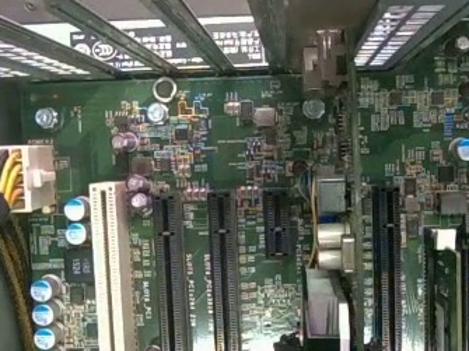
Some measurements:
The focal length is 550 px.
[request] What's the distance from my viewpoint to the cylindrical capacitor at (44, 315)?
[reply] The distance from the camera to the cylindrical capacitor at (44, 315) is 20.3 centimetres.
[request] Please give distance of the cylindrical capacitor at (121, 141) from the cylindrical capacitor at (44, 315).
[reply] The cylindrical capacitor at (121, 141) and the cylindrical capacitor at (44, 315) are 7.1 centimetres apart.
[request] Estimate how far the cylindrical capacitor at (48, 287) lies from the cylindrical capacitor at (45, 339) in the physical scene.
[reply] Going straight from the cylindrical capacitor at (45, 339) to the cylindrical capacitor at (48, 287) covers 1.9 centimetres.
